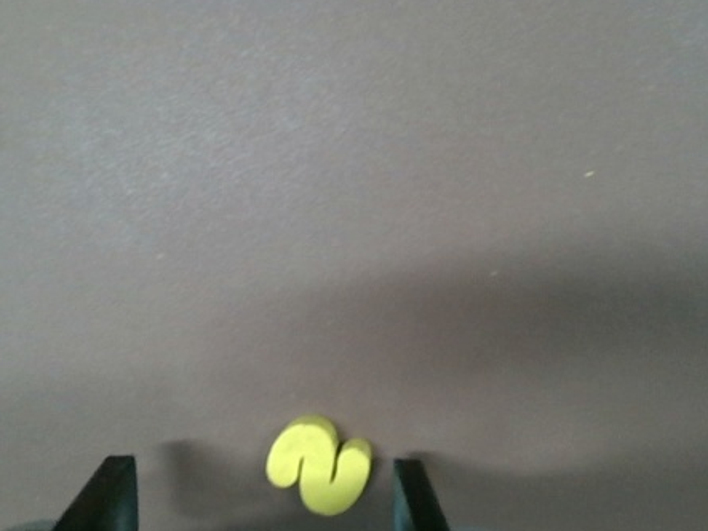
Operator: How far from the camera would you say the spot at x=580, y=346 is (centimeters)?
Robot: Measured from the camera, the spot at x=580, y=346 is 15.5 centimetres away.
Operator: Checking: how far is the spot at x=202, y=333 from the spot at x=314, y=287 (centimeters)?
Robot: A straight line from the spot at x=202, y=333 to the spot at x=314, y=287 would be 3.3 centimetres long.
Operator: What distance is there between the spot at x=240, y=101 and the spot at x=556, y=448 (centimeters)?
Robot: The estimated distance from the spot at x=556, y=448 to the spot at x=240, y=101 is 11.8 centimetres.
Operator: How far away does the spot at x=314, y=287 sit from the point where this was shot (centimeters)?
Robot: The estimated depth of the spot at x=314, y=287 from the camera is 16.0 centimetres.
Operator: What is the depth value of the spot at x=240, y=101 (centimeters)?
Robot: The estimated depth of the spot at x=240, y=101 from the camera is 15.8 centimetres.
